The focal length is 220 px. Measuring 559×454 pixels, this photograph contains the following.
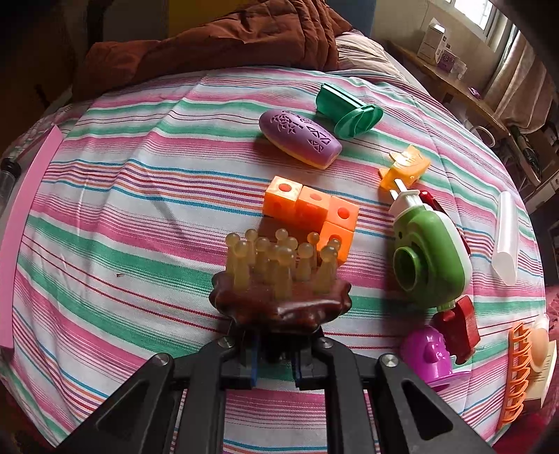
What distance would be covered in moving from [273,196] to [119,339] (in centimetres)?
13.9

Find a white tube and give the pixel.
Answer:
[506, 238]

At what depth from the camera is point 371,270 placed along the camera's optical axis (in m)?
0.14

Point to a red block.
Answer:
(461, 322)

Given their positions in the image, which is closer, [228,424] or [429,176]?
[228,424]

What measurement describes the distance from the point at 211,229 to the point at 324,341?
0.324ft

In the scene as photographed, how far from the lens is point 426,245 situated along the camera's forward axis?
9.9 cm

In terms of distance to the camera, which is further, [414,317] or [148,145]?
[148,145]

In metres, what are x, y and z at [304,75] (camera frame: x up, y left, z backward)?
(0.244, -0.043, -0.239)

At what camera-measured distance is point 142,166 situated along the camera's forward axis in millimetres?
155

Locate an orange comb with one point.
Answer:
[516,374]

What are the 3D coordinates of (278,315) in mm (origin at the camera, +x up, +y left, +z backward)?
(-26, -1, -74)

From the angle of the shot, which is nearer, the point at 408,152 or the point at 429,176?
the point at 408,152

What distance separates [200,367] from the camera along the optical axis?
0.206 feet

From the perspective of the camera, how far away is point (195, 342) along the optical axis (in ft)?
0.36

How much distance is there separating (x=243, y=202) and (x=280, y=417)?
143mm

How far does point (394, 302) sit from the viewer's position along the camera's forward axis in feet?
0.42

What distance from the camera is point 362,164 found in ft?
0.57

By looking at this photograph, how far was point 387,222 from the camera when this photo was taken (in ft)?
0.50

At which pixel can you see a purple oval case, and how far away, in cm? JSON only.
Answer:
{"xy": [300, 138], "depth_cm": 15.0}

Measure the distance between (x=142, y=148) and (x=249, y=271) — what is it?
6.65 inches

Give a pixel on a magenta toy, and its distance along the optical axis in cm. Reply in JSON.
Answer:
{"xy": [431, 353], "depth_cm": 8.2}
